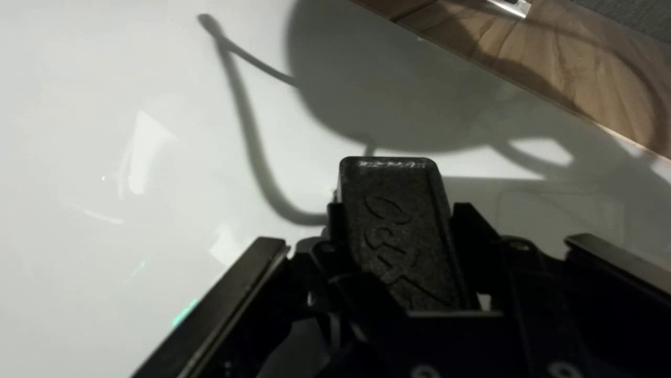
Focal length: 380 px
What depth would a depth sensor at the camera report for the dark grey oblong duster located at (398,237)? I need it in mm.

159

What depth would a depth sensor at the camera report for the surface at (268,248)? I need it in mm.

120

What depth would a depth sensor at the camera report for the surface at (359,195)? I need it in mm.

169

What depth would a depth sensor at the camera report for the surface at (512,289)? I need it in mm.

97

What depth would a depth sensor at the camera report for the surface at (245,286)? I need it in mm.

102

